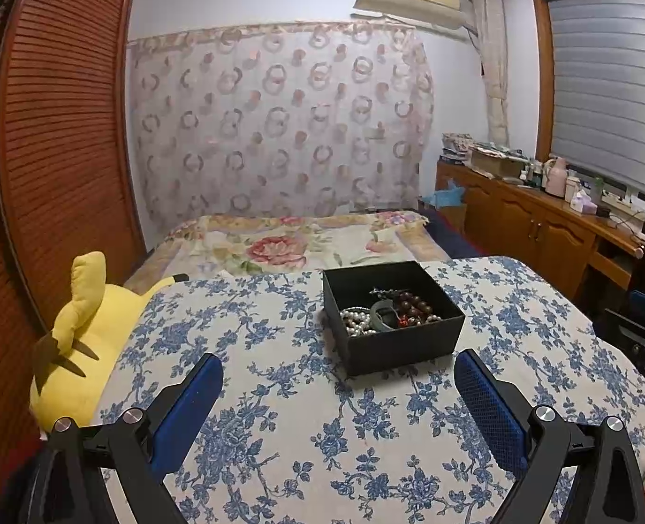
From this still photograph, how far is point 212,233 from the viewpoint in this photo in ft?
4.245

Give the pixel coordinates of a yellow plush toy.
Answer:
[82,329]

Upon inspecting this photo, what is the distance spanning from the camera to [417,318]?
0.312 metres

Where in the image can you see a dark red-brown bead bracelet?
(415,306)

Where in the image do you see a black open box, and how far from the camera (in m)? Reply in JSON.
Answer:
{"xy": [405, 345], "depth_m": 0.268}

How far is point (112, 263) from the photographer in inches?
35.97

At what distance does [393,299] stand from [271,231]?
111.7 cm

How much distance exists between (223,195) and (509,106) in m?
2.334

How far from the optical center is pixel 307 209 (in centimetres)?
222.5

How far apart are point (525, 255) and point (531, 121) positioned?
3.473 feet

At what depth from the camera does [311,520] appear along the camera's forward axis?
5.77 inches

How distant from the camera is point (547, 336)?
29.9 centimetres

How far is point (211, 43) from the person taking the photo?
4.997 ft

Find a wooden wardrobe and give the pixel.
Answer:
[58,141]

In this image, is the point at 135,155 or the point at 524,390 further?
the point at 135,155

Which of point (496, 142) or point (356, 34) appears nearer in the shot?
point (356, 34)

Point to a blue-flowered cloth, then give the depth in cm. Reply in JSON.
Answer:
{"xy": [321, 446], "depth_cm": 20.7}

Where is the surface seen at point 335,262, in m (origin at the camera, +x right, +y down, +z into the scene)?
(0.049, 0.000, 1.111)

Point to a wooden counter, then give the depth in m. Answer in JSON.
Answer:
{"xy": [551, 221], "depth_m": 1.139}

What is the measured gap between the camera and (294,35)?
1603 millimetres

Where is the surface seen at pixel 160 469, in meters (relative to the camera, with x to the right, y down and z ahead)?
(-0.045, 0.054, 0.053)

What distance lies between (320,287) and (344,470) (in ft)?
0.898

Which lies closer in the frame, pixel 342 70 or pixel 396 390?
pixel 396 390
